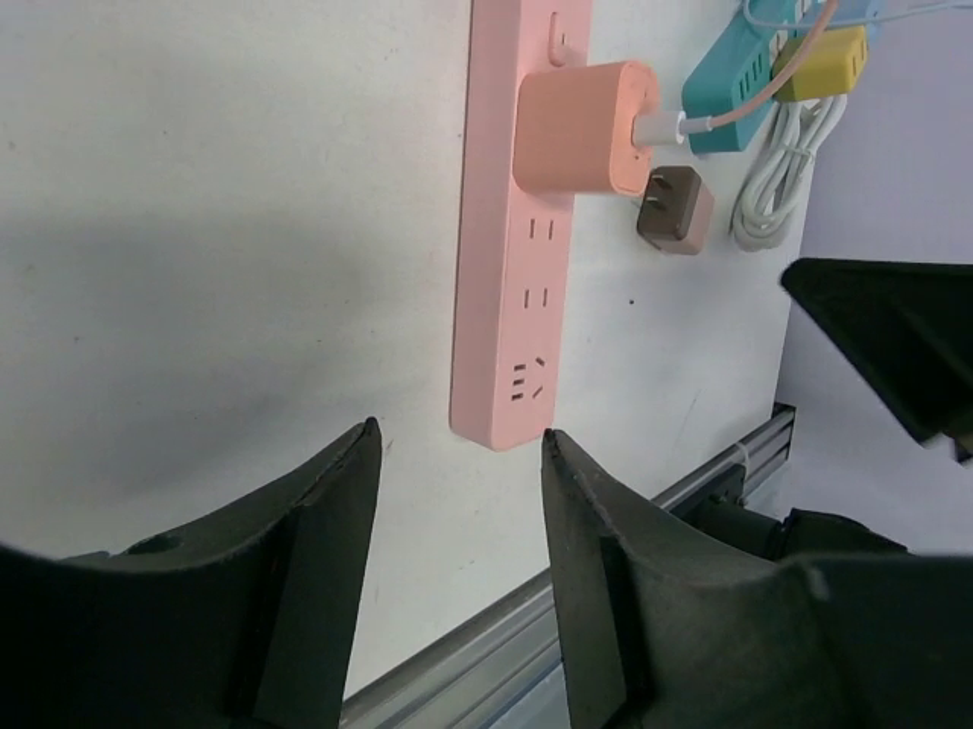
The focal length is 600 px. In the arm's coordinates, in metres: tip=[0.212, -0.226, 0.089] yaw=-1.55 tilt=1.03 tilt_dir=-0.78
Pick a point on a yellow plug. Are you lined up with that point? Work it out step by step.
Yellow plug: pixel (827, 61)
Where the gripper would land, going straight down: (287, 383)
Offset right in the image: about 0.330 m
Offset up in the image: about 0.150 m
Image right, in the arm's axes = (cos(yaw), sin(yaw)) = (cos(-1.55), sin(-1.55)) = (0.021, -1.000)
Image up, in the arm's axes = (-sin(yaw), cos(yaw)) = (1.000, 0.021)
Move = offset right * image right + offset up * image up = 0.330 * (0.021, -1.000) + 0.150 * (1.000, 0.021) = (0.157, -0.327) m
Target = tip + move = (0.212, -0.226) + (0.157, -0.327) = (0.369, -0.553) m
Distance to move = sqrt(0.157^2 + (-0.327)^2) = 0.363 m
Lined up (within 0.02 m)? 0.363 >= 0.02, so no
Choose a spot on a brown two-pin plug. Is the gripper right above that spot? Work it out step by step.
Brown two-pin plug: pixel (677, 208)
Where the gripper would land, going straight down: (287, 383)
Offset right in the image: about 0.235 m
Offset up in the image: about 0.061 m
Image right, in the arm's axes = (cos(yaw), sin(yaw)) = (cos(-1.55), sin(-1.55)) = (0.021, -1.000)
Image up, in the arm's axes = (-sin(yaw), cos(yaw)) = (1.000, 0.021)
Move = offset right * image right + offset up * image up = 0.235 * (0.021, -1.000) + 0.061 * (1.000, 0.021) = (0.066, -0.234) m
Target = tip + move = (0.212, -0.226) + (0.066, -0.234) = (0.278, -0.460) m
Distance to move = sqrt(0.066^2 + (-0.234)^2) = 0.243 m
Lined up (within 0.02 m)? 0.243 >= 0.02, so no
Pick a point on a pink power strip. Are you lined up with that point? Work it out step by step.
Pink power strip: pixel (517, 230)
Where the gripper would land, going straight down: (287, 383)
Offset right in the image: about 0.084 m
Offset up in the image: about 0.050 m
Image right, in the arm's axes = (cos(yaw), sin(yaw)) = (cos(-1.55), sin(-1.55)) = (0.021, -1.000)
Image up, in the arm's axes = (-sin(yaw), cos(yaw)) = (1.000, 0.021)
Move = offset right * image right + offset up * image up = 0.084 * (0.021, -1.000) + 0.050 * (1.000, 0.021) = (0.052, -0.083) m
Target = tip + move = (0.212, -0.226) + (0.052, -0.083) = (0.264, -0.309) m
Distance to move = sqrt(0.052^2 + (-0.083)^2) = 0.098 m
Lined up (within 0.02 m)? 0.098 >= 0.02, so no
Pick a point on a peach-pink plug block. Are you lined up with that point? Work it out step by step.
Peach-pink plug block: pixel (583, 126)
Where the gripper would land, going straight down: (287, 383)
Offset right in the image: about 0.080 m
Offset up in the image: about 0.084 m
Image right, in the arm's axes = (cos(yaw), sin(yaw)) = (cos(-1.55), sin(-1.55)) = (0.021, -1.000)
Image up, in the arm's axes = (-sin(yaw), cos(yaw)) = (1.000, 0.021)
Move = offset right * image right + offset up * image up = 0.080 * (0.021, -1.000) + 0.084 * (1.000, 0.021) = (0.086, -0.078) m
Target = tip + move = (0.212, -0.226) + (0.086, -0.078) = (0.298, -0.304) m
Distance to move = sqrt(0.086^2 + (-0.078)^2) = 0.116 m
Lined up (within 0.02 m)? 0.116 >= 0.02, so no
